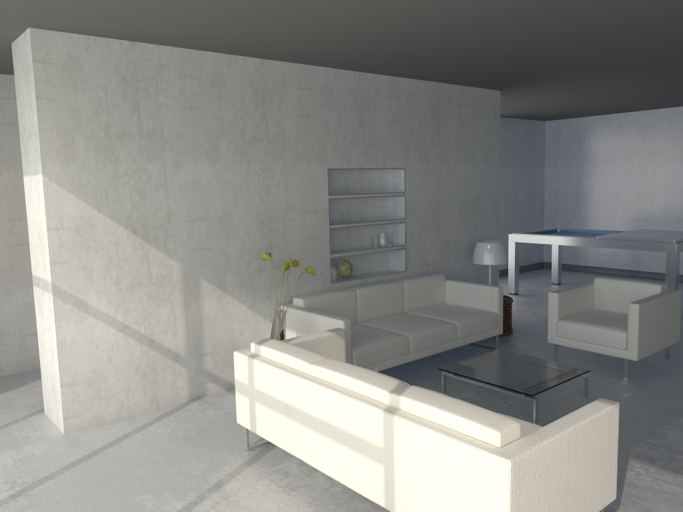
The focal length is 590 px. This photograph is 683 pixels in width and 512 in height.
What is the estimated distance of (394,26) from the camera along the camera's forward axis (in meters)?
3.65

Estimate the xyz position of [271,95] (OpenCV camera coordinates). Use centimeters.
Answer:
(-54, -124, 457)

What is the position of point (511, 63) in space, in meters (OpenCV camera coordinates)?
(1.41, -1.60, 4.90)

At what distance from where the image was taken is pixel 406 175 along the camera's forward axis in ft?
18.3

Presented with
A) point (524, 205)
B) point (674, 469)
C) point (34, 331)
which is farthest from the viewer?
point (524, 205)

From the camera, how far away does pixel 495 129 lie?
21.0ft

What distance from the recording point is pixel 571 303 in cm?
506

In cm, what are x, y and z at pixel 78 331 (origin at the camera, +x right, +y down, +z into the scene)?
(-168, 48, 379)

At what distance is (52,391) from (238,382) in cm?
141

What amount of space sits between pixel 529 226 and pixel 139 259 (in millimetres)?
7426

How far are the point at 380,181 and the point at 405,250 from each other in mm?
700

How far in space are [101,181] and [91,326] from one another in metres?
0.94

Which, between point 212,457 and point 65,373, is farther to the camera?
point 65,373

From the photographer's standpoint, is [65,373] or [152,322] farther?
[152,322]

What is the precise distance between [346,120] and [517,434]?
346cm

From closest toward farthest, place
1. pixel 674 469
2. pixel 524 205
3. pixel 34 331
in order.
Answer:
pixel 674 469 → pixel 34 331 → pixel 524 205

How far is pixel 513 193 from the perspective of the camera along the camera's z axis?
31.2ft

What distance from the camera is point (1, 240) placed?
4.91m

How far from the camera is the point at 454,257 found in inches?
241

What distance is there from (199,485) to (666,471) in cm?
245

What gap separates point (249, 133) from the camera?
4.47 metres

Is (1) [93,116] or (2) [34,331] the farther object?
(2) [34,331]

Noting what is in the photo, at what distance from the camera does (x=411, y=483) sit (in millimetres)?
2386
